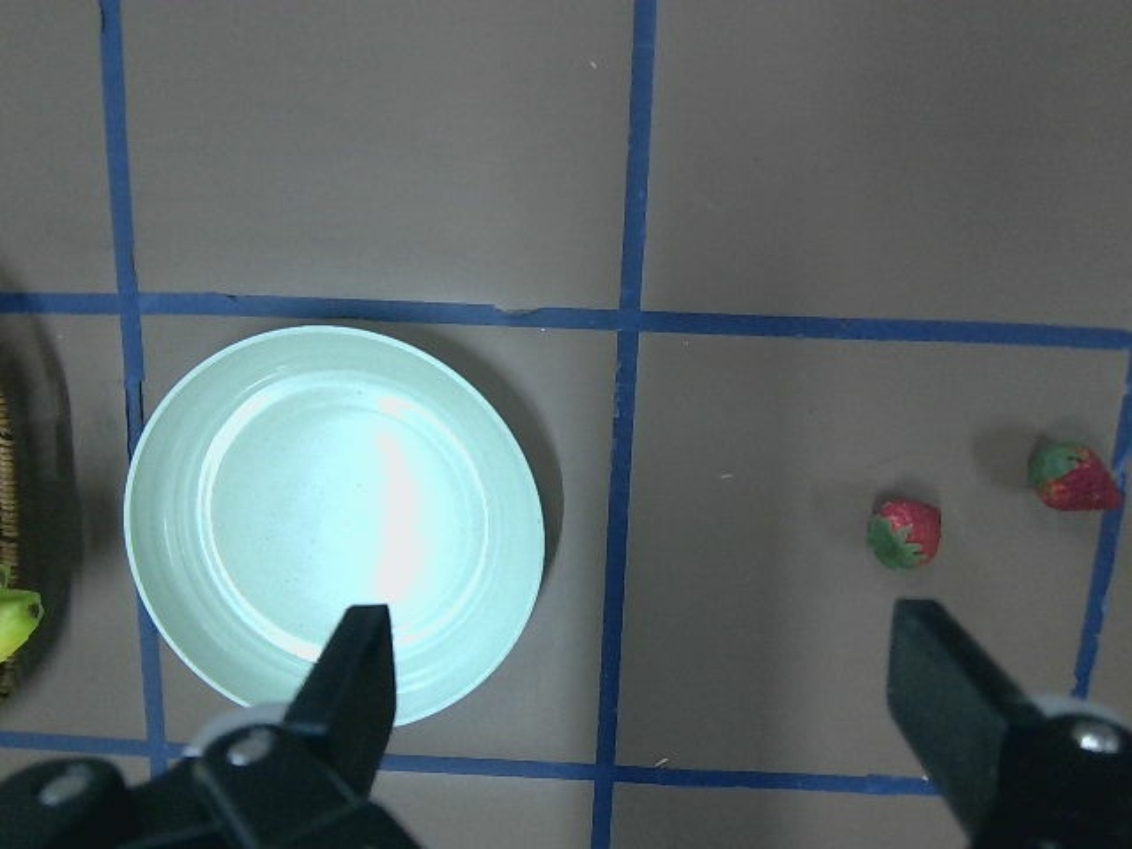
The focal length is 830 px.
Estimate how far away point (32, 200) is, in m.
0.387
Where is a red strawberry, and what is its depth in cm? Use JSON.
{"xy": [1070, 478], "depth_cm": 37.1}
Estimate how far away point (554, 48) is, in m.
0.367
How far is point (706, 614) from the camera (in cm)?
41.7
